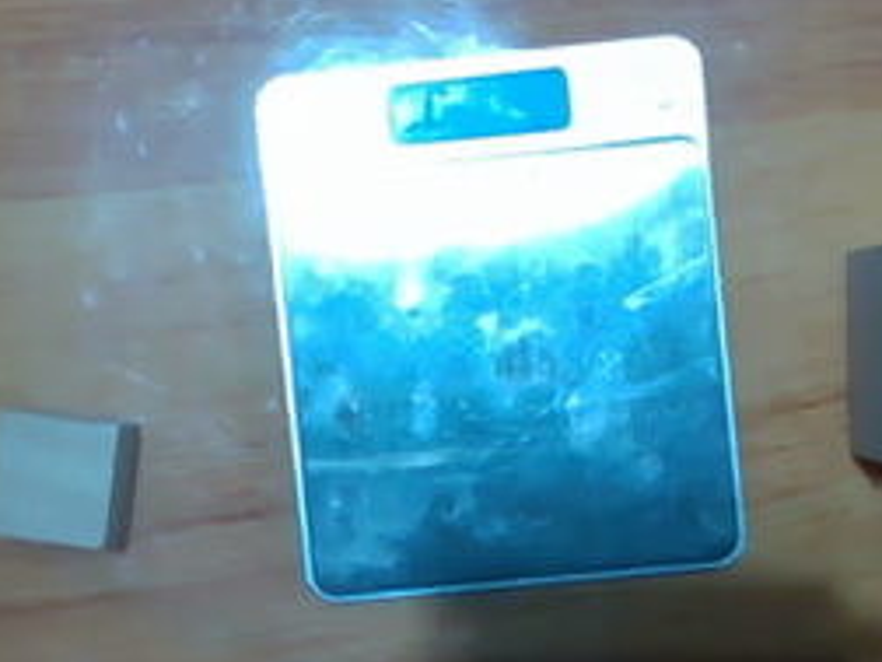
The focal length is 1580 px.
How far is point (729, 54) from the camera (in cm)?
38.4
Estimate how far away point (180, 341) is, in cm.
39.0
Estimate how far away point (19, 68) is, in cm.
39.0
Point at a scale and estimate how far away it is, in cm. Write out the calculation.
Pixel: (488, 180)
Endpoints: (475, 58), (526, 581)
Apparent size = √((526 − 475)² + (581 − 58)²) = 525 px
Real size ≈ 12.5 cm
Depth = focal length × real size / apparent size = 1580 × 12.5 / 525 = 37.6 cm
